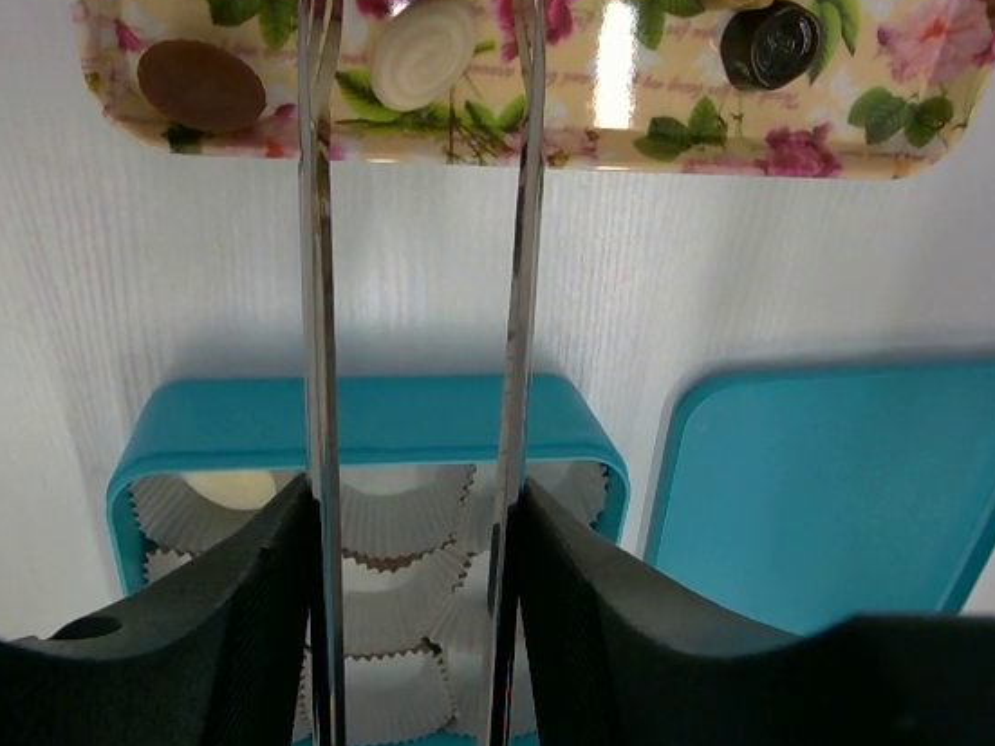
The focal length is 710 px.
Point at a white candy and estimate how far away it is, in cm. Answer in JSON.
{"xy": [425, 49], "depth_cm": 21.6}
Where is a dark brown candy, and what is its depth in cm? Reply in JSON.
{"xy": [201, 85], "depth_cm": 20.8}
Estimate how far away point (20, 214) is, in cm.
23.9
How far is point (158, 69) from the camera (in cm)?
20.5
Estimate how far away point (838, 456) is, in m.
0.334
